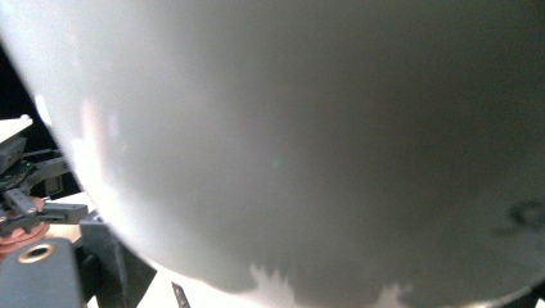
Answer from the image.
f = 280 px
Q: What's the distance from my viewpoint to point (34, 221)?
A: approximately 27.9 centimeters
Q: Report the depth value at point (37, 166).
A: approximately 33.8 centimeters
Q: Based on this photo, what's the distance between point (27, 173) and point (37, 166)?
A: approximately 1.5 centimeters
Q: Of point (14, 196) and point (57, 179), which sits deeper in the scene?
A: point (57, 179)
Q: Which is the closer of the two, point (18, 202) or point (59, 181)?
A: point (18, 202)
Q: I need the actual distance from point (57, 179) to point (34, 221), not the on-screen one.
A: approximately 10.3 centimeters
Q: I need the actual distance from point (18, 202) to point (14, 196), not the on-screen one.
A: approximately 0.9 centimeters
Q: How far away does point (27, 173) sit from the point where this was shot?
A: approximately 32.5 centimeters
